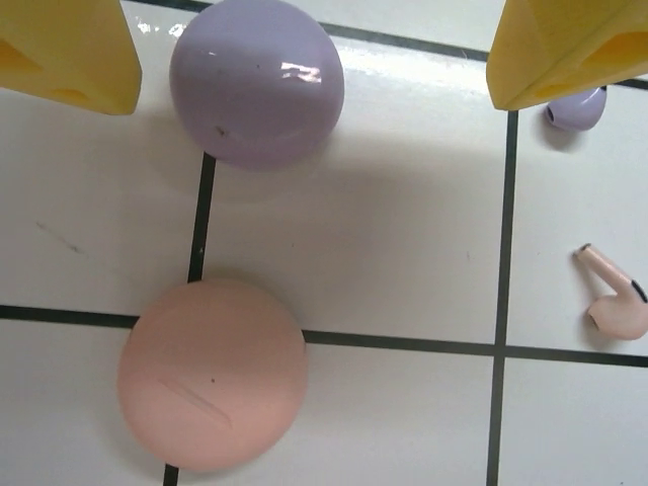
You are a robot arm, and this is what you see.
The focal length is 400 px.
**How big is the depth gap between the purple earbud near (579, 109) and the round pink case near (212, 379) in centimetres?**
The extra depth of the purple earbud near (579, 109) over the round pink case near (212, 379) is 3.1 cm.

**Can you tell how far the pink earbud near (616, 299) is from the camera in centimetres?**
The pink earbud near (616, 299) sits 13.1 cm from the camera.

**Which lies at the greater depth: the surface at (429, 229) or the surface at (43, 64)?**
For the surface at (429, 229) versus the surface at (43, 64), the deeper object is the surface at (429, 229).

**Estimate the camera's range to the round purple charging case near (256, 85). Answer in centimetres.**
The camera sees the round purple charging case near (256, 85) at a depth of 11.0 cm.

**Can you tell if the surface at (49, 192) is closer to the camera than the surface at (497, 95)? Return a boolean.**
False

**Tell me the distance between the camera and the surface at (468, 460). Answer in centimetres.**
The image puts the surface at (468, 460) at a depth of 12.7 cm.

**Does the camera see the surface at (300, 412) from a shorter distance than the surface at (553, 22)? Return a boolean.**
False

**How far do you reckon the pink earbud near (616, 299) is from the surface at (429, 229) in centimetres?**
distance from the pink earbud near (616, 299) to the surface at (429, 229) is roughly 6.6 cm

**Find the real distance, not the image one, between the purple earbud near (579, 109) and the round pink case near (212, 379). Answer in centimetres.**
The round pink case near (212, 379) lies at a distance from the purple earbud near (579, 109) of about 14.1 cm.

